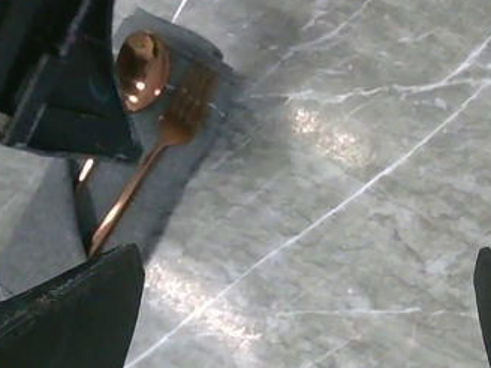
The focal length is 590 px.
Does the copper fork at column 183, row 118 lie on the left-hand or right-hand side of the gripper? My answer: left.
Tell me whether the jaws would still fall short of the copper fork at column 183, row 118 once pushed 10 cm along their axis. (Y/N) Y.
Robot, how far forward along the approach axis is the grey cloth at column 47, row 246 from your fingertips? The grey cloth at column 47, row 246 is 14.4 cm ahead.
